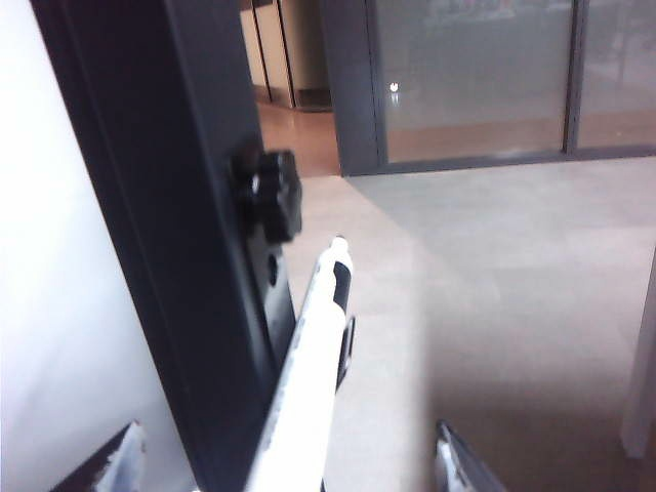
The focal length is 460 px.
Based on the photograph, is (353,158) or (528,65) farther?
(353,158)

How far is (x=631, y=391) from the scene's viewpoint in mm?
1020

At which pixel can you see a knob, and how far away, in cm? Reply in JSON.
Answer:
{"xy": [269, 196], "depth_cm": 10.6}

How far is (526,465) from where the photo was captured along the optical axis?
1078 millimetres

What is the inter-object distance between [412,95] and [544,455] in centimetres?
224.1

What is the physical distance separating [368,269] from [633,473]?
1.182 m

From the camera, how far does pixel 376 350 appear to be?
4.973 ft

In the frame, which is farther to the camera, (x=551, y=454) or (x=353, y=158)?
(x=353, y=158)

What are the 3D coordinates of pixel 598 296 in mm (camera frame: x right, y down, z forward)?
(922, 182, 1636)

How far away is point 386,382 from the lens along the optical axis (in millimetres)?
1373

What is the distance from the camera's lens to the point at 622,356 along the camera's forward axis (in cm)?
135.8

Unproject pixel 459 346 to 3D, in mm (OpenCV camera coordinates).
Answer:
(398, 324, 1477)

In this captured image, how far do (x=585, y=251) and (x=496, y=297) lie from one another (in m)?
0.528

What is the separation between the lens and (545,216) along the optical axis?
2.285m

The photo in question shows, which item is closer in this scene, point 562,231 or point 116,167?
point 116,167

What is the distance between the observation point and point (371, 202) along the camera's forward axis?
2750 mm

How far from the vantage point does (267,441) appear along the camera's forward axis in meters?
0.104

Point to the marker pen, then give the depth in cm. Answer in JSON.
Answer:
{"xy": [313, 359], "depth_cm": 12.6}

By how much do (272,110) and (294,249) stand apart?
73.95 inches
